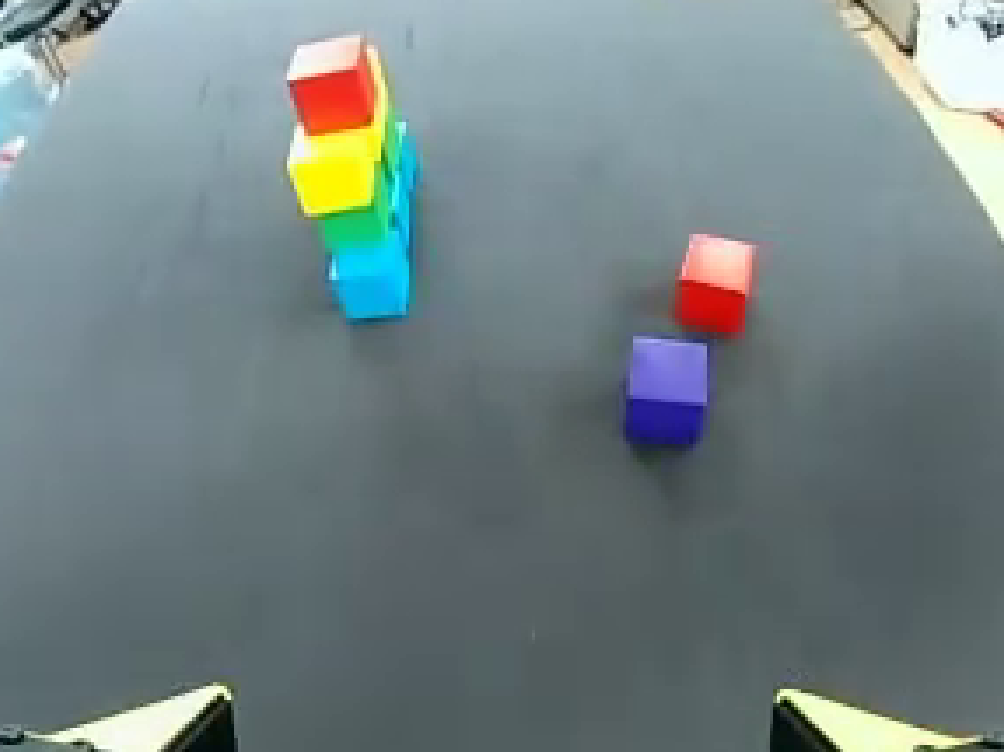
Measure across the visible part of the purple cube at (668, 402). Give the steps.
True size ≈ 4.2 cm
Endpoints: (668, 341), (668, 445)
Size in the image = 445 − 341 = 104 px
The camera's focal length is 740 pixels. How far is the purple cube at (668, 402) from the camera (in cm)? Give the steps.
Depth = focal length × true size ÷ size in the image = 740 × 4.2 ÷ 104 = 29.9 cm
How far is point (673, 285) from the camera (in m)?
0.340
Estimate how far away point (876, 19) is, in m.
1.810
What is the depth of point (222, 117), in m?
0.468
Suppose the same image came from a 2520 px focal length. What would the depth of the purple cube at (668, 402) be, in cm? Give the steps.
Depth = focal length × true size ÷ size in the image = 2520 × 4.2 ÷ 104 = 101.8 cm
